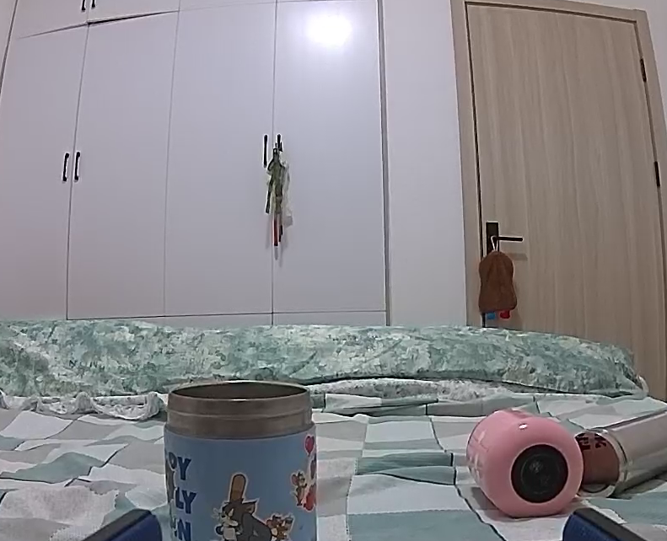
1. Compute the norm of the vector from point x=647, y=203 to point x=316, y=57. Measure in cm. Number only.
150.1
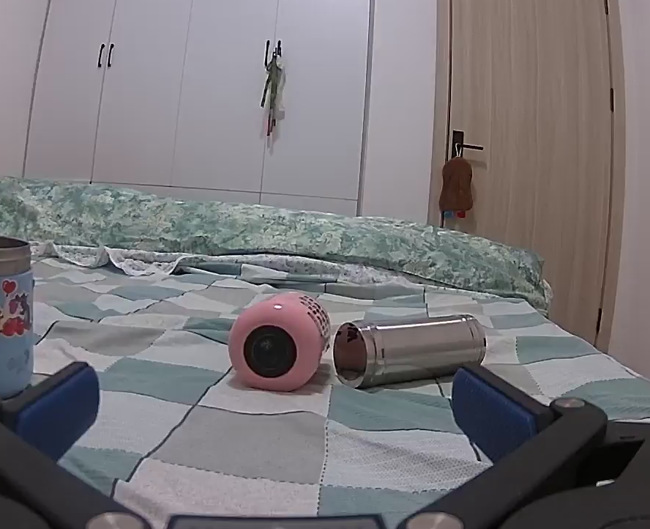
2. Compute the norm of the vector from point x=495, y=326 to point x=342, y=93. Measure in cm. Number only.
179.6
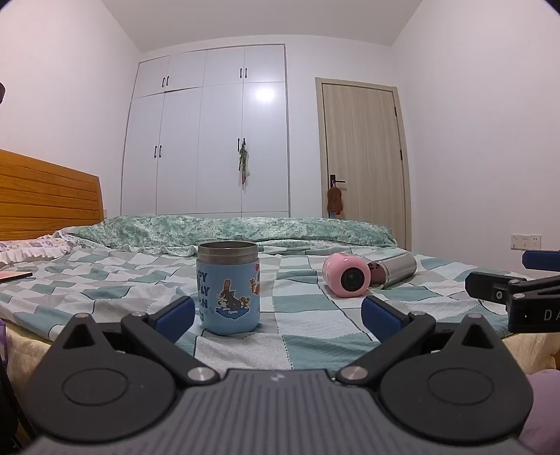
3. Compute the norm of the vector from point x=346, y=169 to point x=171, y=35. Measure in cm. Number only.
249.1
